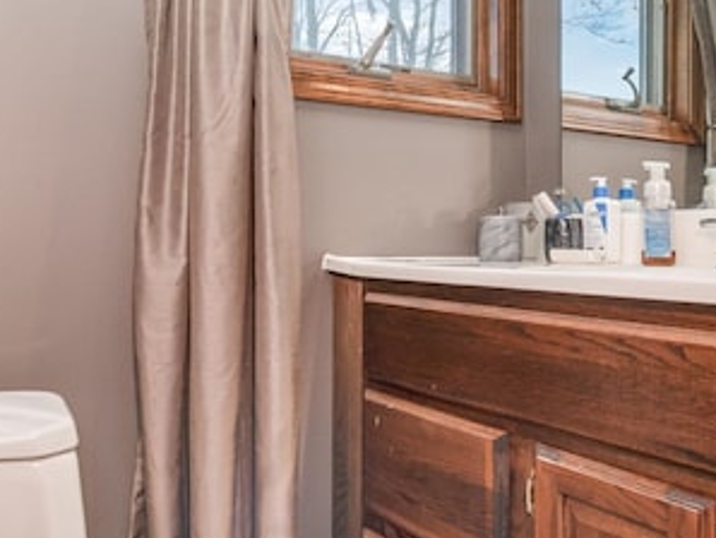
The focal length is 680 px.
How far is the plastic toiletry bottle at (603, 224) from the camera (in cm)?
133.3
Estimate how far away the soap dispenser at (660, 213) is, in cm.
129.5
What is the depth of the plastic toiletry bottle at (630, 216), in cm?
132.0
